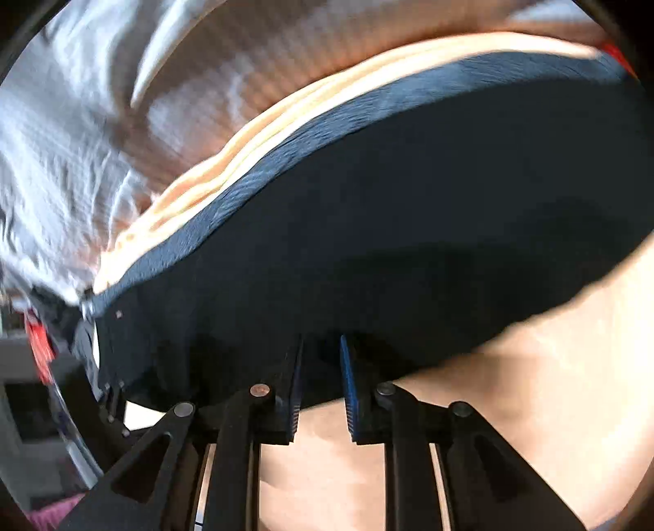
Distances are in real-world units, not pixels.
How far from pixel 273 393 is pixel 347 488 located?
0.120m

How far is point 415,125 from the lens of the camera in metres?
0.123

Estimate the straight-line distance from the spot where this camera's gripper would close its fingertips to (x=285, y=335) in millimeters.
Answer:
32

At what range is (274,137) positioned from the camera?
0.198m

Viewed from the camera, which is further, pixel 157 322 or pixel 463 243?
pixel 157 322

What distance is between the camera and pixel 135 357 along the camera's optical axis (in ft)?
0.827

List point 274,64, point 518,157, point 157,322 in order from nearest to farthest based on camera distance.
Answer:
point 518,157, point 274,64, point 157,322

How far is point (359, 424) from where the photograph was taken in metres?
0.063

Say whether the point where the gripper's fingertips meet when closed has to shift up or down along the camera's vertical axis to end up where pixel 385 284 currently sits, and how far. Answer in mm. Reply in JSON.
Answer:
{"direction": "up", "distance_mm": 33}

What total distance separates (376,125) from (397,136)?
0.053 ft

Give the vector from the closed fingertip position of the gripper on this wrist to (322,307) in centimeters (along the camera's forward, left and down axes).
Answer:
(1.4, 0.0, -2.0)

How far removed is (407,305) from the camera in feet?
0.406

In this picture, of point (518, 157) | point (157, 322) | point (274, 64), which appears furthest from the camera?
point (157, 322)

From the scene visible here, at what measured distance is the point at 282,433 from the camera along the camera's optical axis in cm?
6.1

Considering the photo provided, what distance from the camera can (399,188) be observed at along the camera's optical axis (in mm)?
128

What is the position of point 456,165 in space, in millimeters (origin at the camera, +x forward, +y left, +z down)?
(113, -74, -62)

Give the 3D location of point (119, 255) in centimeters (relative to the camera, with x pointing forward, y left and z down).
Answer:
(32.2, 34.0, -3.8)

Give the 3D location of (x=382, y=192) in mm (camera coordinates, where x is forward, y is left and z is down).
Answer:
(132, -34, -48)

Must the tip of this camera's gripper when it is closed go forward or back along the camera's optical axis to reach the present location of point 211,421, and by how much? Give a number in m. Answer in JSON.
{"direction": "back", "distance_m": 0.067}

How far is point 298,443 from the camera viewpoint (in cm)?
14.5

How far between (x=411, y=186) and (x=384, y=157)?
0.025 meters

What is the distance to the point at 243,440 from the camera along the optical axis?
5.2 cm

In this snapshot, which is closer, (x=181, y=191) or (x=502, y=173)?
(x=502, y=173)

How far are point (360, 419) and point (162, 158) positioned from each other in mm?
290

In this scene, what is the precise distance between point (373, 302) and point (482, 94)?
0.506 ft

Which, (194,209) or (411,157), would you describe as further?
(194,209)
